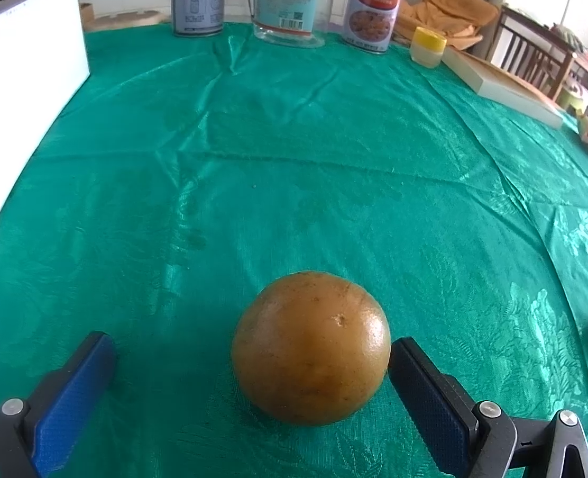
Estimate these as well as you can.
Is pixel column 369, row 107 out past 100 millimetres from the camera? Return a boolean. True
Find the real distance, not the image one, between pixel column 347, row 304 and pixel column 184, row 299. Roughly is fine. ~68 millimetres.
How far off is pixel column 323, row 167 from pixel column 399, row 447? Roughly is fine. ~148 millimetres.
Need depth of pixel column 323, row 167 from the camera. Roughly is fine. ~187 millimetres.
What distance separates pixel column 399, row 447 from the camera? Roughly is fine. ~99 millimetres.
